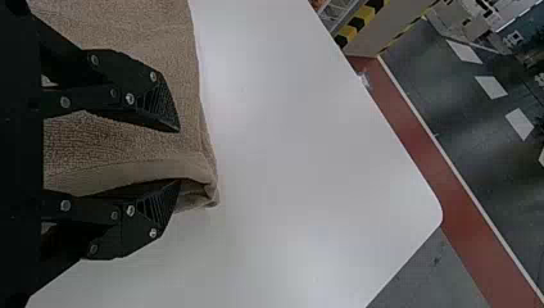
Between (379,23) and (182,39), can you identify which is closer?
(182,39)

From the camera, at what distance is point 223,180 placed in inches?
10.98

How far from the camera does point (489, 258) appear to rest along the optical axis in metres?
2.359

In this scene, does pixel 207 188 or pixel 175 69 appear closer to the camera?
pixel 207 188

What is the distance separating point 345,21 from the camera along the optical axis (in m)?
2.195

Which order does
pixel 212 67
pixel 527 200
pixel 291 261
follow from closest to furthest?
pixel 291 261, pixel 212 67, pixel 527 200

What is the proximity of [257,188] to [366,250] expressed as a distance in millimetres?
155

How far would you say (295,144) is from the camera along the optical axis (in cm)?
36.0

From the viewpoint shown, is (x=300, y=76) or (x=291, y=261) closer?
(x=291, y=261)

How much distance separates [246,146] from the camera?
1.034 ft

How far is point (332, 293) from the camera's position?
278mm

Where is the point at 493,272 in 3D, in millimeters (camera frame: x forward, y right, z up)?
(2277, 1791, -990)

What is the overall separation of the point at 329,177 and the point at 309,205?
58mm

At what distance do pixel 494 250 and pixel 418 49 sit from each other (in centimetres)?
316.9

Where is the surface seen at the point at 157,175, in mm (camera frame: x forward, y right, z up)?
(222, -95, -18)

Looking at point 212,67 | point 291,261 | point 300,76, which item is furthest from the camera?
point 300,76

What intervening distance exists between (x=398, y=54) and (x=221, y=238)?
403.2cm

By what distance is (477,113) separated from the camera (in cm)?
445.7

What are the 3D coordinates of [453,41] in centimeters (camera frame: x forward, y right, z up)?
(628.3, 403.7, 253.0)

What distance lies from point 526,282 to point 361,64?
250.9 cm

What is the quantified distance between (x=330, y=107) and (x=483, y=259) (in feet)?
8.653

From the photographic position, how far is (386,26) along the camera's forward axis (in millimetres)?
2452

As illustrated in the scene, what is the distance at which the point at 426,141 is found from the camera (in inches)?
110.67
